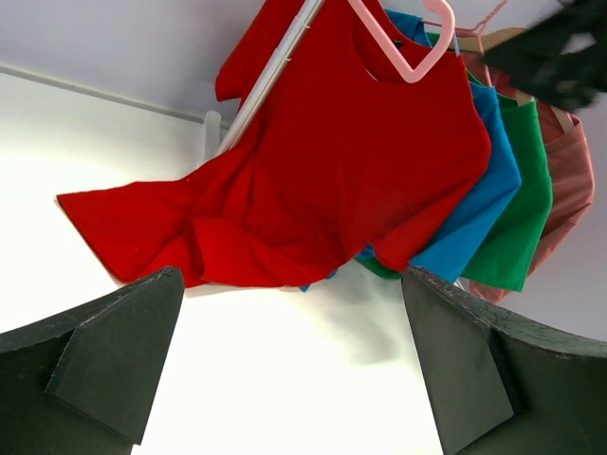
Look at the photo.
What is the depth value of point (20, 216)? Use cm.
42.8 cm

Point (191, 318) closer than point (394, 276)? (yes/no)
yes

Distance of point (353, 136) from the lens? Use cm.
53.0 cm

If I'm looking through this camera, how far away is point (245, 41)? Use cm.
60.0 cm

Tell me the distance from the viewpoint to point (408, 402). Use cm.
57.0 cm

